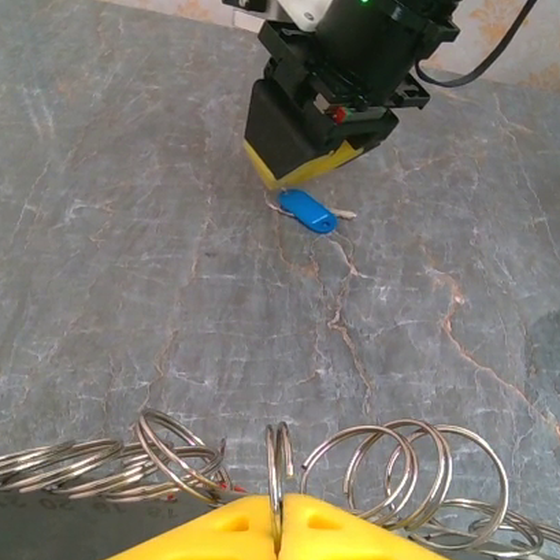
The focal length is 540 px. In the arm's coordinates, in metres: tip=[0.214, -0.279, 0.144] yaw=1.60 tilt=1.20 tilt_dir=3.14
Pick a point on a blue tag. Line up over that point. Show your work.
Blue tag: pixel (311, 214)
Going straight down, the gripper lands: below the image
Error right in the image ≈ 0.034 m
Error up in the image ≈ 0.264 m
Image right, in the arm's axes = (cos(yaw), sin(yaw)) = (cos(1.60), sin(1.60)) = (-0.029, 1.000)
Image up, in the arm's axes = (-sin(yaw), cos(yaw)) = (-1.000, -0.029)
Move = error right · image right + error up · image up = 0.034 · (-0.029, 1.000) + 0.264 · (-1.000, -0.029) = (-0.265, 0.026) m
New position = tip + move = (0.214, -0.279) + (-0.265, 0.026) = (-0.051, -0.253) m
Length of the move = √((-0.265)² + 0.026²) = 0.266 m
Lined up before moving (within 0.02 m)? 0.266 ≥ 0.02, so no
